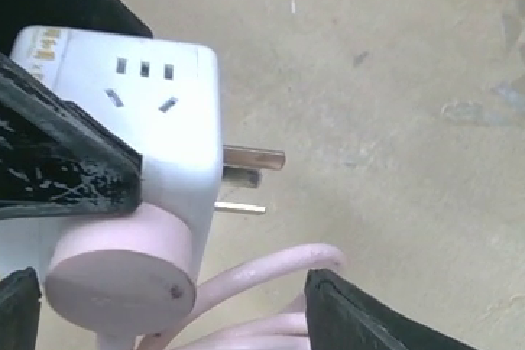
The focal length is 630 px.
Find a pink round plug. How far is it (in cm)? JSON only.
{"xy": [120, 285], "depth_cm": 14.5}
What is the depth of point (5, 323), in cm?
11.4
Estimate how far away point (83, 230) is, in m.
0.143
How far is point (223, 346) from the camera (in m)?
0.162
